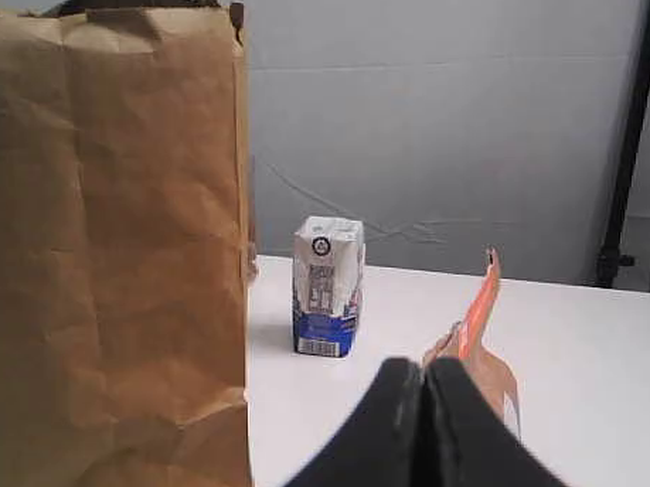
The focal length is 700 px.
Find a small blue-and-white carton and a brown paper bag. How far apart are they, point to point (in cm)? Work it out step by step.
Small blue-and-white carton: at (326, 288), depth ≈ 50.9 cm
Brown paper bag: at (95, 293), depth ≈ 29.3 cm
Gap in the image plane ≈ 7.0 cm
Depth gap = 50.9 − 29.3 = 21.6 cm
Distance = √(gap in the image plane² + depth gap²) = √(7.0² + 21.6²) = 22.7 cm
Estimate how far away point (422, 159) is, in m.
0.952
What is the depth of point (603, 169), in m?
0.954
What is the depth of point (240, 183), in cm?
32.2
